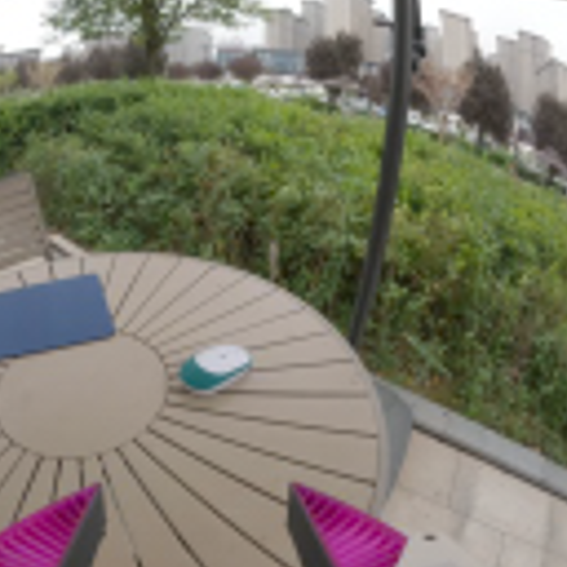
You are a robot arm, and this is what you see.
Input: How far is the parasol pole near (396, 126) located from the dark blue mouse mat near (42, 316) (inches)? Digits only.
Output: 32.5
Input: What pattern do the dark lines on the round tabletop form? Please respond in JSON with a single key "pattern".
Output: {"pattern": "lines radiating outwards from a central circle"}
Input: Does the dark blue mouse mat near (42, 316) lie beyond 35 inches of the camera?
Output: No.
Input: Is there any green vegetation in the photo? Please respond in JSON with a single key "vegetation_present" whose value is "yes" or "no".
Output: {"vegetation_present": "yes"}
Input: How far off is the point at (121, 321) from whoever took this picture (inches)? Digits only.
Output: 22.4
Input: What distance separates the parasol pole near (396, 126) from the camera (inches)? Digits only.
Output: 32.2
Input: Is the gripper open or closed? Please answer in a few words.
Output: The gripper is open.
